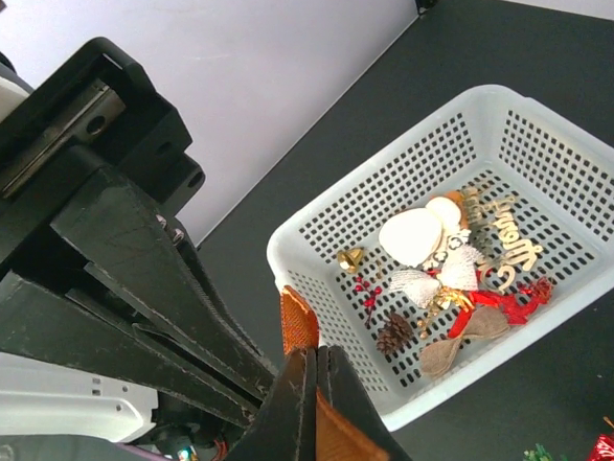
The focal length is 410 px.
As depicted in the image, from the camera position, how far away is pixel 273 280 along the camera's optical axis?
2.017ft

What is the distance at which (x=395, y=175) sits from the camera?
51.9cm

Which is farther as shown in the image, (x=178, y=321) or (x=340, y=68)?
(x=340, y=68)

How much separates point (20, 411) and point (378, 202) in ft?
1.39

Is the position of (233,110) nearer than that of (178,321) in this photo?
No

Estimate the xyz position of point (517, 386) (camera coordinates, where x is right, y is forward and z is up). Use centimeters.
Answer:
(21.8, 42.3, -16.1)

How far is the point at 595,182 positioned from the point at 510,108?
123 millimetres

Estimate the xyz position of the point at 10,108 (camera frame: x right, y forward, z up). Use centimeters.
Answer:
(-7.1, 9.7, 2.9)

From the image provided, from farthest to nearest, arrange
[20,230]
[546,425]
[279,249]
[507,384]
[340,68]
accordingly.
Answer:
[340,68] → [279,249] → [507,384] → [546,425] → [20,230]

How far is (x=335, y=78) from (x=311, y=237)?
15.23 inches

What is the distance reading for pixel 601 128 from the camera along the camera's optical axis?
51.0 centimetres

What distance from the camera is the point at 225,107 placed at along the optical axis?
0.67 metres

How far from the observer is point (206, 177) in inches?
28.21

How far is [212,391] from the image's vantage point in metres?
0.11

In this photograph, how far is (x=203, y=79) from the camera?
0.62 m

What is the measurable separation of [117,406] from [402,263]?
0.35 meters

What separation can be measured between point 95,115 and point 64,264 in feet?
0.14

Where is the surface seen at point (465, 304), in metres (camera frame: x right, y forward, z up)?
(0.181, 0.467, -0.085)

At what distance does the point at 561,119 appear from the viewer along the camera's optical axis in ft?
1.38

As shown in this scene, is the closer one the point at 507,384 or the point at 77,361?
the point at 77,361

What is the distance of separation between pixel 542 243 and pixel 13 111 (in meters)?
0.51

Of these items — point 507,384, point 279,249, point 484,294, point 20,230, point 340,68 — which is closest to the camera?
point 20,230

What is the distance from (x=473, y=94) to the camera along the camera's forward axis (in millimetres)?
486
